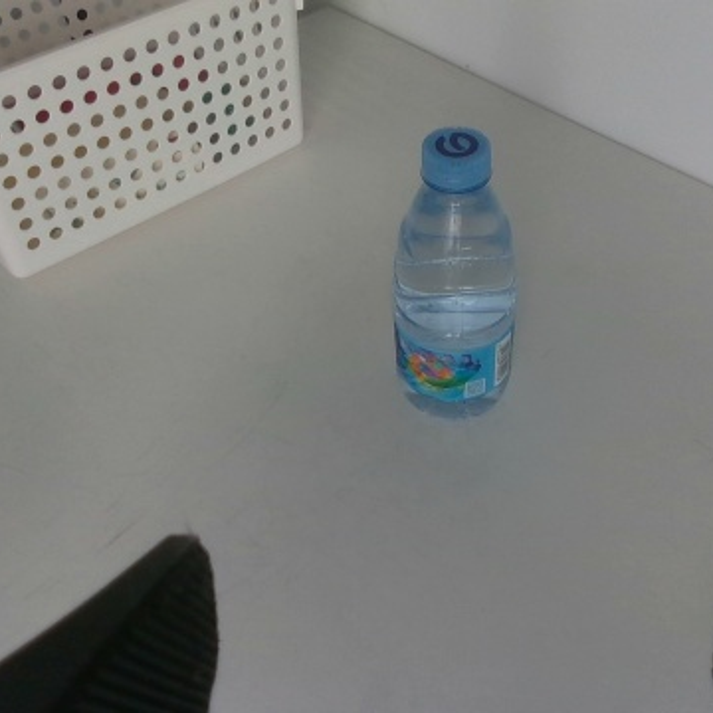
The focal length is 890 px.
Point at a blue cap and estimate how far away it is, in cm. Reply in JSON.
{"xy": [456, 147], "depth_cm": 41.4}
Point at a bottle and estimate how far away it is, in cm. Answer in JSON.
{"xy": [456, 264], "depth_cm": 42.6}
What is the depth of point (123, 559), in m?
0.456
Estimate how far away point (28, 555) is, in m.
0.458
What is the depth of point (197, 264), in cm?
61.2
